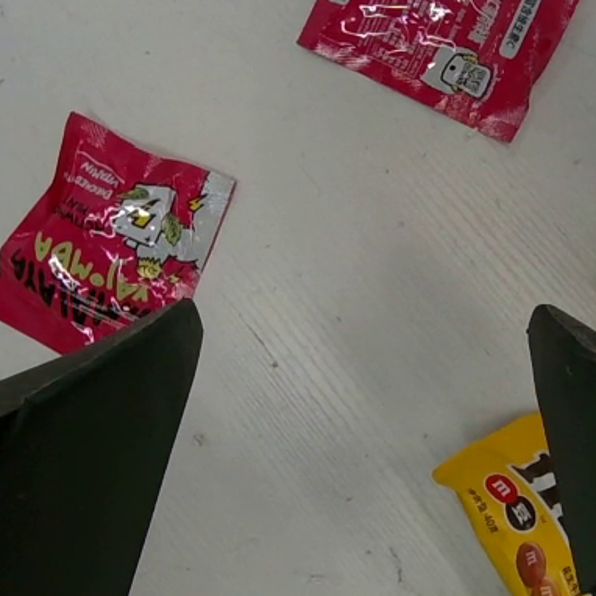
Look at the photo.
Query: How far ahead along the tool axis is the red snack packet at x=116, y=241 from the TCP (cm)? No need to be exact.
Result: 9 centimetres.
